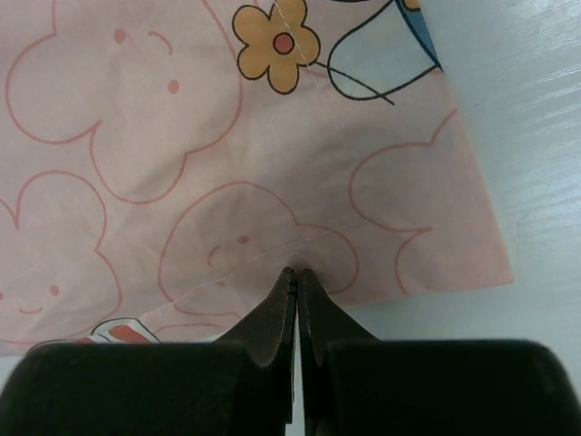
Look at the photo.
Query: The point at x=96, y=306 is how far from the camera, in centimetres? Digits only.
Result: 15.0
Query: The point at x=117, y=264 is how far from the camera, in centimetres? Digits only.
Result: 14.4
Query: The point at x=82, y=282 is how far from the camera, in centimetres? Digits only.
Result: 14.6
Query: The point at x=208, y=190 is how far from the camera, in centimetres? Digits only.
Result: 13.3
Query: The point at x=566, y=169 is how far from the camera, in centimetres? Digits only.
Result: 10.8
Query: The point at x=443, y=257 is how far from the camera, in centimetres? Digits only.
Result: 12.8
